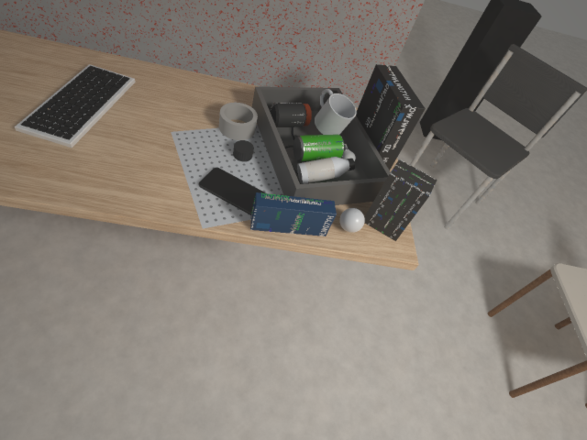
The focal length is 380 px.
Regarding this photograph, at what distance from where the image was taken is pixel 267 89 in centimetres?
103.6

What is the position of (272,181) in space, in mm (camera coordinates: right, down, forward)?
(-51, -94, 927)

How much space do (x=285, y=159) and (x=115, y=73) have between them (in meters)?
0.557

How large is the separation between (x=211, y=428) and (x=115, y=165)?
0.989 metres

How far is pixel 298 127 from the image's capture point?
3.538ft

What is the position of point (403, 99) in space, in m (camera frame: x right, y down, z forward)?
(0.258, -0.284, 0.885)

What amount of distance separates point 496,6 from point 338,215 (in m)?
1.992

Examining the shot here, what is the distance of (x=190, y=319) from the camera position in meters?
1.549

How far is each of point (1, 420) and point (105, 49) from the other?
1267 millimetres

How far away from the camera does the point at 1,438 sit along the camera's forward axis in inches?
46.64

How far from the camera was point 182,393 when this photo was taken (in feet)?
4.506

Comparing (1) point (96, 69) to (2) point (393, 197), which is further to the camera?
(1) point (96, 69)

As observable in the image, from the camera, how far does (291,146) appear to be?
1.014 metres

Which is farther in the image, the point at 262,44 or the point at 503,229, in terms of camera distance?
the point at 503,229

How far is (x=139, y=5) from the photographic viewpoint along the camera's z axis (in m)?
1.167

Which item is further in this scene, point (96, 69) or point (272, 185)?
point (96, 69)

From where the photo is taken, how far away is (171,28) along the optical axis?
1218mm

